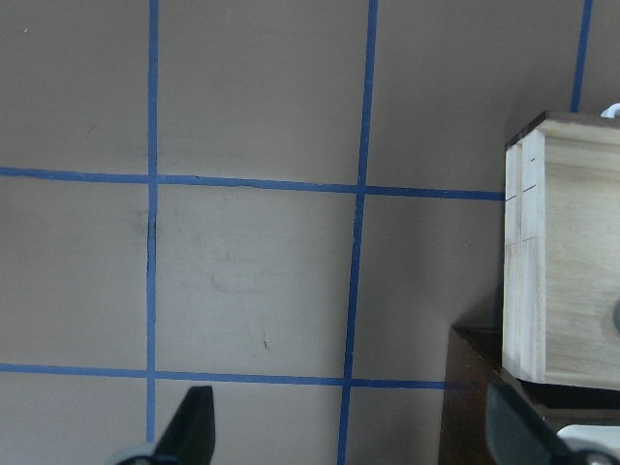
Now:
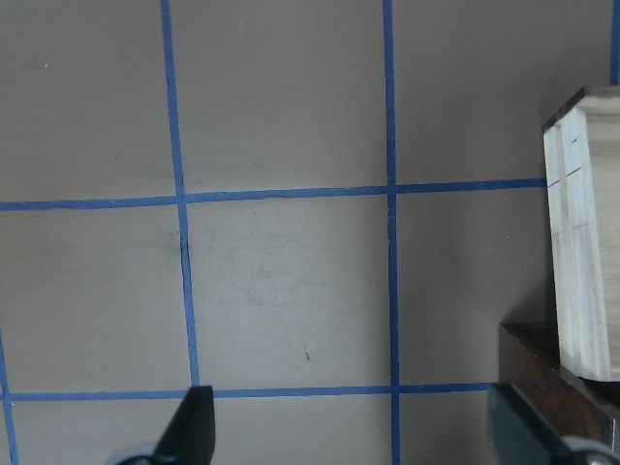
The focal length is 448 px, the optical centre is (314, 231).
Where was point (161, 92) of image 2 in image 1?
[142, 70]
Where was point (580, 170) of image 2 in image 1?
[535, 187]
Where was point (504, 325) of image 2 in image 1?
[454, 327]
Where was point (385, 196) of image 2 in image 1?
[353, 195]
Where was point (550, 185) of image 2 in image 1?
[508, 199]
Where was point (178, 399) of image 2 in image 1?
[132, 378]
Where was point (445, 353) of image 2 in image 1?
[397, 350]
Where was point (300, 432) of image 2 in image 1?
[252, 418]
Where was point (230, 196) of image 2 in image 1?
[202, 180]
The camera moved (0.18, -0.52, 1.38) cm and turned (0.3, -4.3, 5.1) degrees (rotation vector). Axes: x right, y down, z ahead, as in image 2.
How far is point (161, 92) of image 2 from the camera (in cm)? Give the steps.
Same point in image 1: (142, 70)
Lens distortion: small
With the camera's turn undone = (142, 70) rotated by (-0.3, 4.3, -5.1) degrees = (167, 91)
Shift in x = 167 − 161 = 6 px, too small to triangulate
Depth ≈ 50.2 cm
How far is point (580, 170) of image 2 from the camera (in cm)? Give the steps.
Same point in image 1: (535, 187)
Lens distortion: small
With the camera's turn undone = (535, 187) rotated by (-0.3, 4.3, -5.1) degrees = (573, 166)
Shift in x = 573 − 580 = -7 px, too small to triangulate
Depth ≈ 38.2 cm
